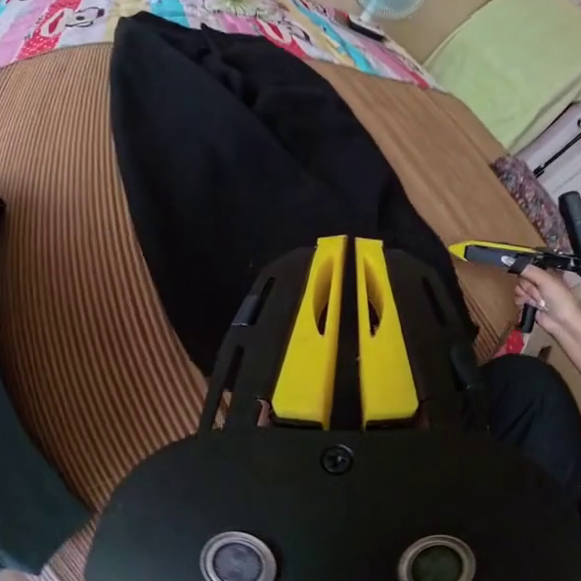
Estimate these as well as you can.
the point at <472, 73> camera range: 149.1 centimeters.
closer one (the point at <293, 482>, the point at <522, 39>): The point at <293, 482>.
the point at <522, 39> to the point at <472, 73> straight line: 56.2 centimeters.
point-to-point distance the point at <120, 285>–the point at <150, 292>: 3.4 centimeters.
the point at <271, 6> behind the point at <120, 285> (depth): 45.8 centimeters.
